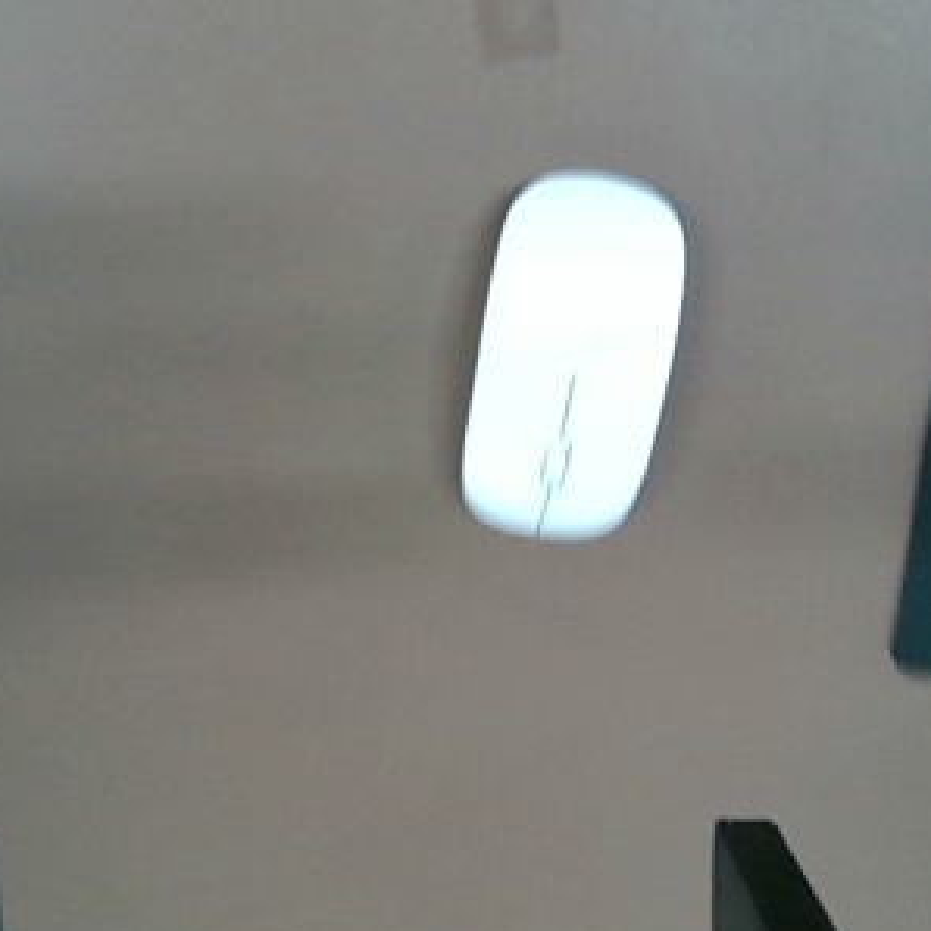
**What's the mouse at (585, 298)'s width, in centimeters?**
5.9 cm

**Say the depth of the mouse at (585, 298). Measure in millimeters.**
365 mm

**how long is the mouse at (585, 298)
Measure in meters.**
0.117 m

